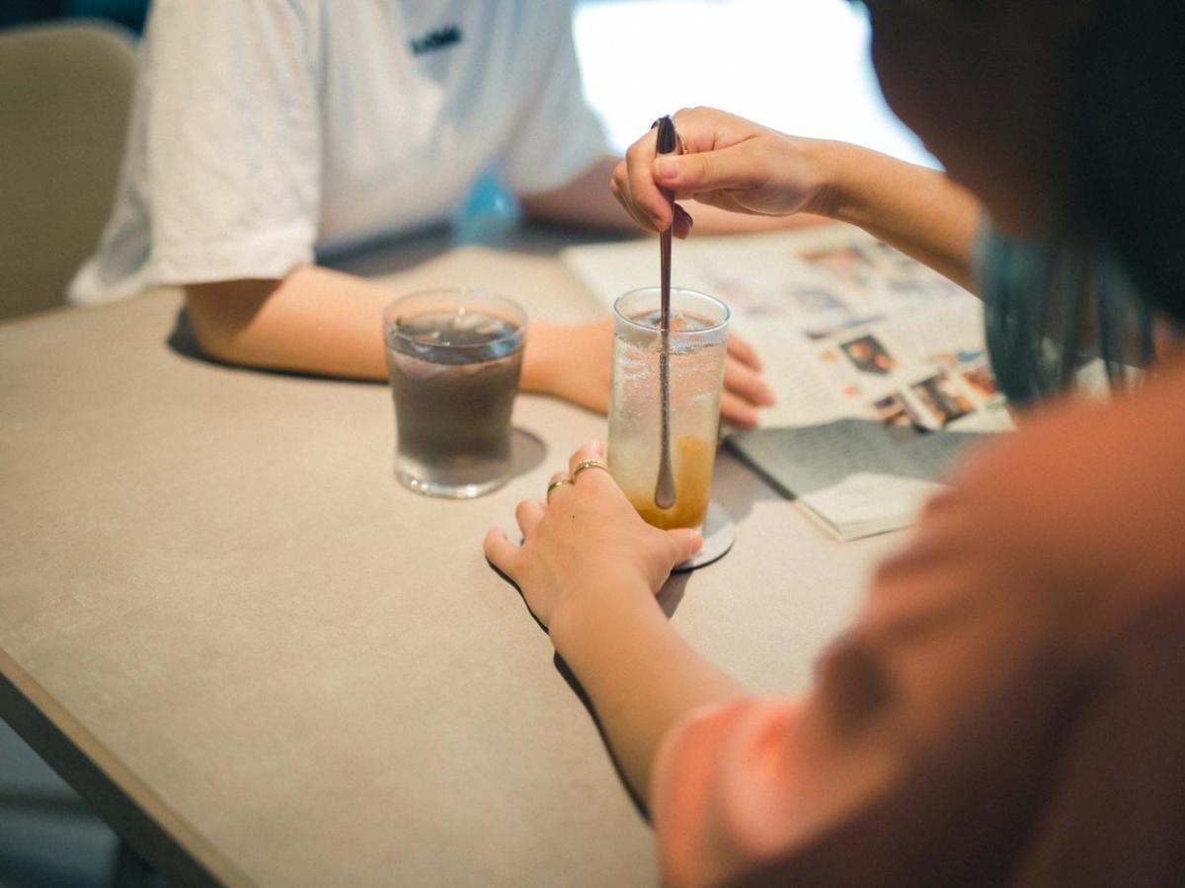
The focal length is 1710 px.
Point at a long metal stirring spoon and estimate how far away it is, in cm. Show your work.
Location: (665, 332)
Edges: (665, 505), (669, 114)
Apparent size = sqrt((669 - 665)^2 + (505 - 114)^2) = 391 px
Real size ≈ 20.9 cm
Distance = focal length * real size / apparent size = 1710 * 20.9 / 391 = 91.4 cm
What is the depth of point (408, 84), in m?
1.190
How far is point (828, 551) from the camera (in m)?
0.952
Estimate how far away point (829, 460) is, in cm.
103.2
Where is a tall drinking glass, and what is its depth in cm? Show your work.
Location: (685, 401)
Edges: (664, 528), (673, 286)
Apparent size = sqrt((673 - 664)^2 + (528 - 286)^2) = 242 px
Real size ≈ 13.1 cm
Distance = focal length * real size / apparent size = 1710 * 13.1 / 242 = 92.6 cm
